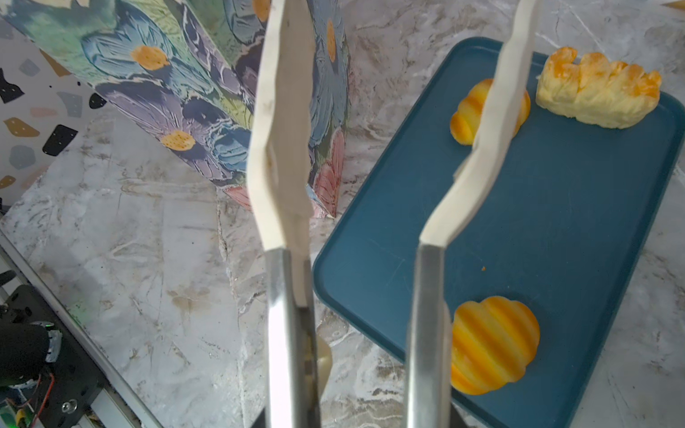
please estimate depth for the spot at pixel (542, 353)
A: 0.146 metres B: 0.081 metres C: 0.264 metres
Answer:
C
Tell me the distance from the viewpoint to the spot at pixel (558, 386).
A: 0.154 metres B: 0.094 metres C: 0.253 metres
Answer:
C
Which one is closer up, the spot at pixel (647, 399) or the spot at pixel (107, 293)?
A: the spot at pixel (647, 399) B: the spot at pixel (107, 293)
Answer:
A
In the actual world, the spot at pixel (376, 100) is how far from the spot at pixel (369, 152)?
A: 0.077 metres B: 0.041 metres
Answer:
A
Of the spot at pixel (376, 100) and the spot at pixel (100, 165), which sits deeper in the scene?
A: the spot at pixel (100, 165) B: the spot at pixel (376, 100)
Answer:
A
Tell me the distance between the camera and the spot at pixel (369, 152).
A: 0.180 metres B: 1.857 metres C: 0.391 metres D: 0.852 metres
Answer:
C
